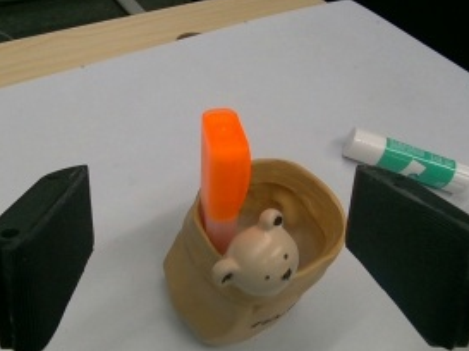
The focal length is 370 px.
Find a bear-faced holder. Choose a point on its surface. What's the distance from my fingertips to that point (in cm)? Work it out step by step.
Where the fingertips would meet: pixel (227, 210), depth ≈ 11.4 cm
Bear-faced holder: pixel (261, 255), depth ≈ 13.6 cm
Forward = object depth − fingertip depth = 13.6 − 11.4 = 2.2 cm
Right of the fingertips ≈ 1.4 cm
Down from the fingertips ≈ 1.8 cm
Distance = √(forward² + right² + down²) = √(2.2² + 1.4² + 1.8²) = 3.2 cm
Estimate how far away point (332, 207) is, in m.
0.187
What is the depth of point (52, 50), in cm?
39.0
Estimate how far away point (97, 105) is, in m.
0.319
